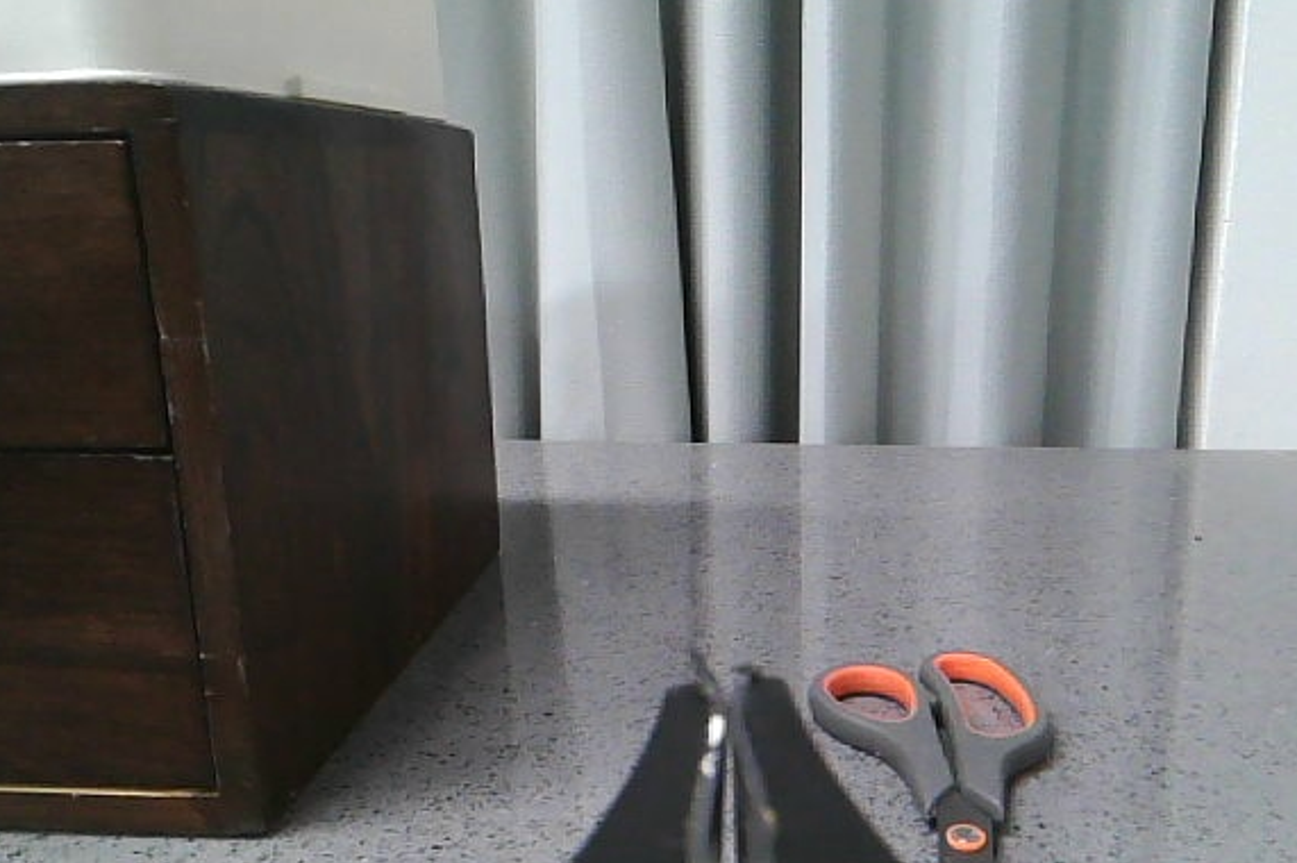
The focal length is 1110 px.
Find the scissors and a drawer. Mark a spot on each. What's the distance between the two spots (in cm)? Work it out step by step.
Scissors: at (955, 761), depth ≈ 34.2 cm
Drawer: at (71, 323), depth ≈ 28.4 cm
Difference across the image ≈ 26.8 cm
Depth difference = 34.2 − 28.4 = 5.8 cm
Total distance = √(difference across the image² + depth difference²) = √(26.8² + 5.8²) = 27.4 cm
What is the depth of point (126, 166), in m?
0.272
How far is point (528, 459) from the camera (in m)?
0.742
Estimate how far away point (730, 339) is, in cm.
76.0
